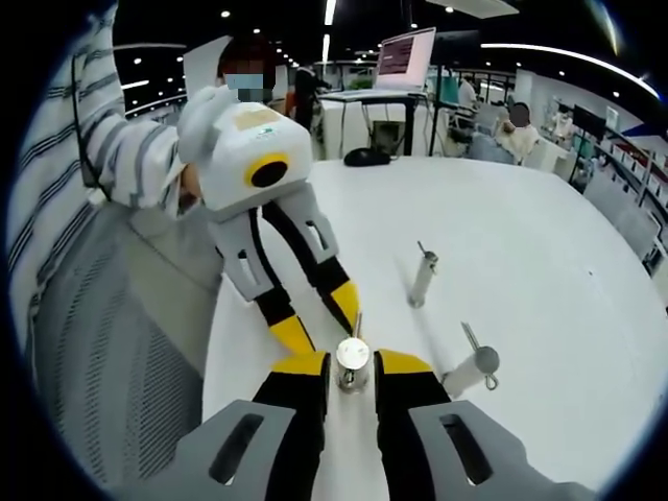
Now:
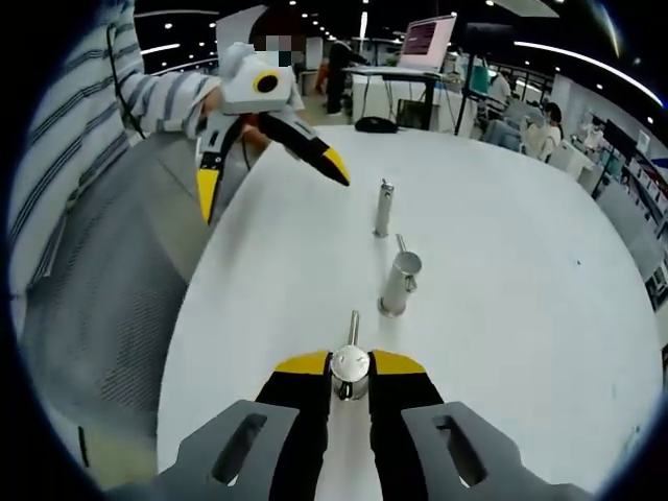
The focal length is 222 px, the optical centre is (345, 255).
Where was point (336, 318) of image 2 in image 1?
hidden
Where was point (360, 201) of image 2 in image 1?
[379, 258]
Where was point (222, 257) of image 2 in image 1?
[234, 350]
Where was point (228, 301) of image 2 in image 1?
hidden
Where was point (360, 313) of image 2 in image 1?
hidden
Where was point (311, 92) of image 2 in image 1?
hidden
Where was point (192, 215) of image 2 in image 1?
[183, 293]
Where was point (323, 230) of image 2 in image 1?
hidden
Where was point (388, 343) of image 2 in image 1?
hidden
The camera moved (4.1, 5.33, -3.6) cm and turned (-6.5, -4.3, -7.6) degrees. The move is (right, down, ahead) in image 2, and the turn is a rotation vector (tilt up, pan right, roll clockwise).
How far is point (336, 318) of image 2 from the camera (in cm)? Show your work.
In image 1: hidden, so can't triangulate
Depth by eye ≈ 18.8 cm
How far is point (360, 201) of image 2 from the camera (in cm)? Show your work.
In image 1: (379, 258)
Lens distortion: small
With the camera's turn undone = (379, 258) rotated by (6.5, 4.3, 7.6) degrees = (397, 238)
Disparity in x = 397 - 360 = 37 px
Pixels from centre = 397 - 345 = 52 px
Depth = (focal length · move right - pixels from centre · move ahead) / disparity = (222 · 4.1 - 52 · (-3.6)) / 37 = (910.2 - (-187.2)) / 37 = 1097.4 / 37 = 29.7 cm
